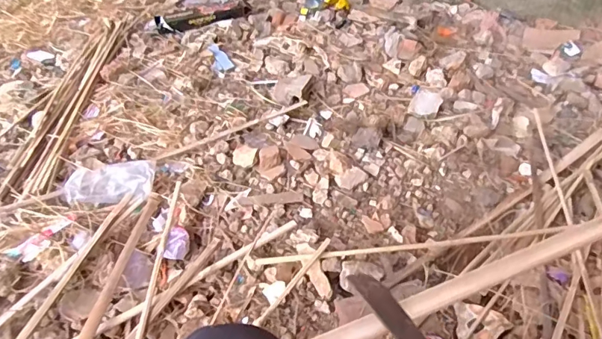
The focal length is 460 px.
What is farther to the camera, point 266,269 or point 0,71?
point 0,71

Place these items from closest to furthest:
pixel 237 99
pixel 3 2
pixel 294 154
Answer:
pixel 294 154, pixel 237 99, pixel 3 2

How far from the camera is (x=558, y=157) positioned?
1.28 meters

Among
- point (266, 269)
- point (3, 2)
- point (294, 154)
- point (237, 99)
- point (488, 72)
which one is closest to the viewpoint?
point (266, 269)

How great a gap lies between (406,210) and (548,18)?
3.934 feet

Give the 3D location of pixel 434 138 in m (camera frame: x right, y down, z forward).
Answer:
(0.388, -0.090, 1.334)

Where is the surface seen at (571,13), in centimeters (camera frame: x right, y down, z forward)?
(106.3, -61.4, 180.0)

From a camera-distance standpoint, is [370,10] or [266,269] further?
[370,10]

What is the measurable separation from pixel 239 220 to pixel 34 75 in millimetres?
995

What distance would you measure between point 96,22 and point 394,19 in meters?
1.19

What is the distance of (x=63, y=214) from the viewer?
105.6 cm

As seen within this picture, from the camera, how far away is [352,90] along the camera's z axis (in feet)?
5.02

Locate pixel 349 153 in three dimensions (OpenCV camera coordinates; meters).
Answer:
(0.133, -0.044, 1.267)

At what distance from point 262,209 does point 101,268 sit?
0.38m

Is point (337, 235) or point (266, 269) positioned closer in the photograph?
point (266, 269)

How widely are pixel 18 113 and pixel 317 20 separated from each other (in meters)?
1.11

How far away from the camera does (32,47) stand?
5.517 ft

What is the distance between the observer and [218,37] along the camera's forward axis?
1.74 meters

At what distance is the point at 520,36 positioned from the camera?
1.78 meters

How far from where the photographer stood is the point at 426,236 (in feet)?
3.65

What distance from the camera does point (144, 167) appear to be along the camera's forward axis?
1.14 m

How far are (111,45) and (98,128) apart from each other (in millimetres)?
508

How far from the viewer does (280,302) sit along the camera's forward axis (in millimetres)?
931
